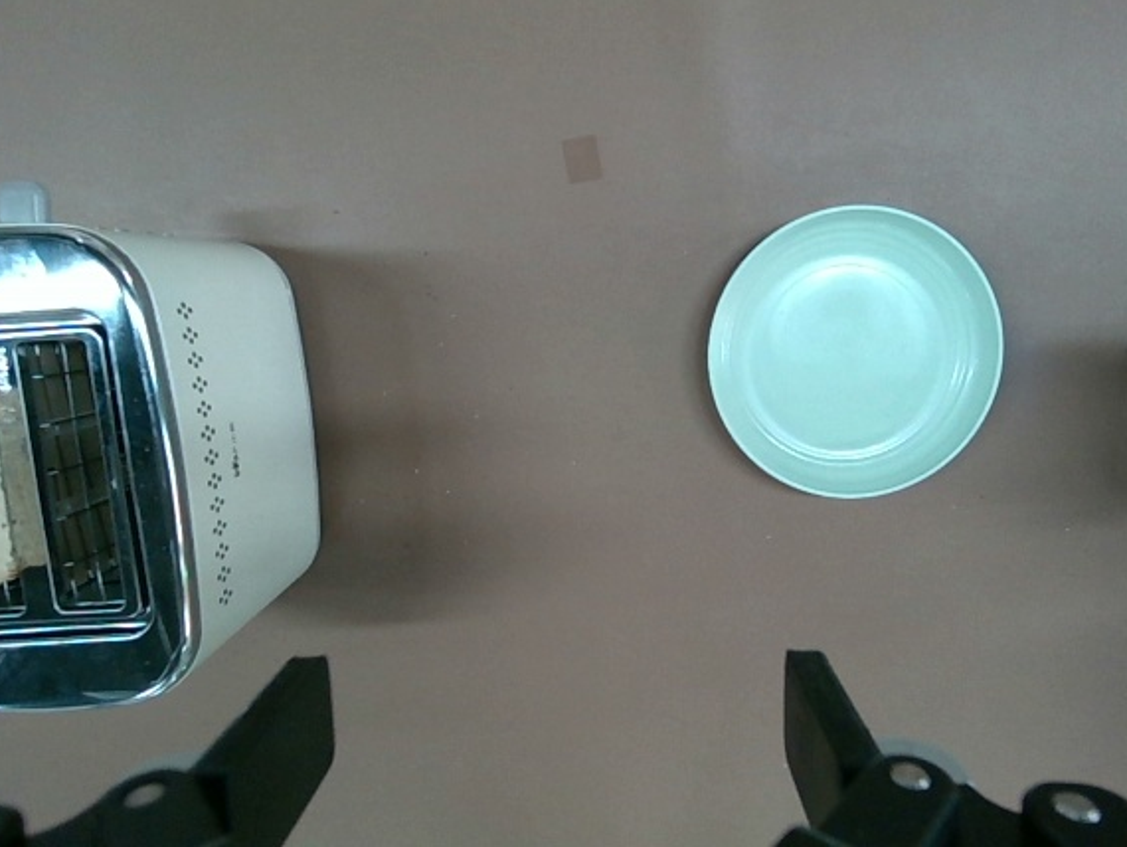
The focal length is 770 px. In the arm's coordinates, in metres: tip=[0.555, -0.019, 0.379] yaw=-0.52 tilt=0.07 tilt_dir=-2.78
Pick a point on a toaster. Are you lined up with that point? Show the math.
Toaster: pixel (145, 509)
Where the gripper would land: (620, 392)
Gap right in the picture ≈ -0.230 m
Gap up in the picture ≈ -0.028 m
Picture right, in the arm's axes = (cos(yaw), sin(yaw)) = (cos(-0.52), sin(-0.52)) = (0.868, -0.497)
Picture up, in the arm's axes = (-sin(yaw), cos(yaw)) = (0.497, 0.868)
Move = gap right × picture right + gap up × picture up = -0.230 × (0.868, -0.497) + (-0.028) × (0.497, 0.868) = (-0.214, 0.090) m
Goal = tip + move = (0.555, -0.019) + (-0.214, 0.090) = (0.341, 0.071) m
Distance to move = √((-0.214)² + 0.090²) = 0.232 m
Lined up (within 0.02 m)? 0.232 ≥ 0.02, so no
